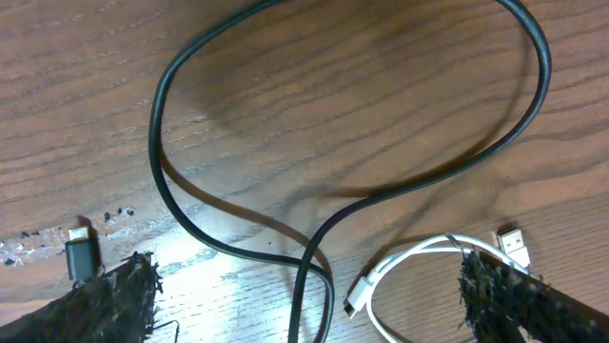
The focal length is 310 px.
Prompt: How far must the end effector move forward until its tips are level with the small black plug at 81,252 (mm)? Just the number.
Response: 55

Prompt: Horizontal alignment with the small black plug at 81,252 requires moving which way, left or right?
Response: left

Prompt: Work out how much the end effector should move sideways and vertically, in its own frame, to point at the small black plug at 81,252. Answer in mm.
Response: left 115 and down 34

